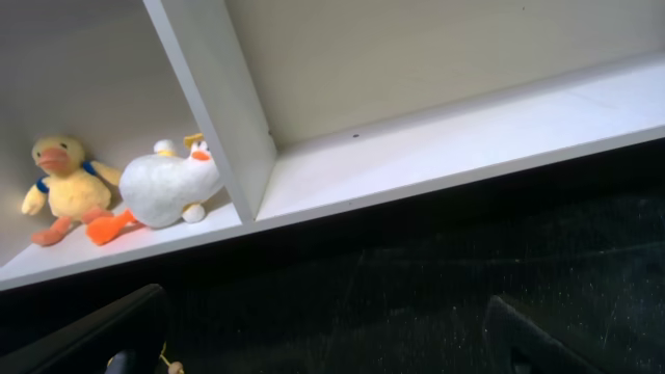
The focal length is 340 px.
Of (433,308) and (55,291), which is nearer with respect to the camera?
(433,308)

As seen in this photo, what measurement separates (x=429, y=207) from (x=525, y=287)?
0.15 m

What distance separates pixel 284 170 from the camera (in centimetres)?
41.4

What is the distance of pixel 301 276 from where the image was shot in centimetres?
37.1

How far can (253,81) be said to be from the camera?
1.460ft

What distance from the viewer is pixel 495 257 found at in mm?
323

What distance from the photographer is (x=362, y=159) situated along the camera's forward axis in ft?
1.26

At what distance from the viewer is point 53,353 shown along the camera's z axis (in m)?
0.06

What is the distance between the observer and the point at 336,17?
0.42m

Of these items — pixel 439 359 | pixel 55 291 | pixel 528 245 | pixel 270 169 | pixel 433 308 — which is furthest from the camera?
pixel 55 291

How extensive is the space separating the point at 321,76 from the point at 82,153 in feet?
1.06

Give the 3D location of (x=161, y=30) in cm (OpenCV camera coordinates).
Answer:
(-12.4, -11.7, 24.8)

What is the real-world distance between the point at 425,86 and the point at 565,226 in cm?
24.7

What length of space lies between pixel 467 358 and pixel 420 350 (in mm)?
34

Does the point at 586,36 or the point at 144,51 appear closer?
the point at 144,51

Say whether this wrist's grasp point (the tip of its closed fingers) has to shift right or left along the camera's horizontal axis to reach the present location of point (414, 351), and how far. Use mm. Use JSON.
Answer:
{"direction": "right", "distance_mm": 64}

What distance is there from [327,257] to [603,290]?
0.25m

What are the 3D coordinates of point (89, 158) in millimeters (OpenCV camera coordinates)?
(-322, -43, 451)

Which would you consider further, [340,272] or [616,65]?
[616,65]

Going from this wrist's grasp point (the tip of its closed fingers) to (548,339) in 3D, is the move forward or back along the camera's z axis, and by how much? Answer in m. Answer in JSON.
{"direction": "back", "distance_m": 0.026}

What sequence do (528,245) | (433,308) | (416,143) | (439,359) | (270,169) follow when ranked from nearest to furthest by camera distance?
(439,359)
(433,308)
(528,245)
(416,143)
(270,169)

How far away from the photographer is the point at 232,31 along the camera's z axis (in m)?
0.40

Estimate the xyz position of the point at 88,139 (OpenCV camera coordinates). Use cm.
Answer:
(-31.7, -6.6, 44.3)

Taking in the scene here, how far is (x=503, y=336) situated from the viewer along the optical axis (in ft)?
0.29

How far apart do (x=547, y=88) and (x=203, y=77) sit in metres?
0.41

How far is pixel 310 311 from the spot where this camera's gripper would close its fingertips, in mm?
244

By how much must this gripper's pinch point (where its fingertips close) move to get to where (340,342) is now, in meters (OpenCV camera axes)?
(0.008, 0.098, 0.188)
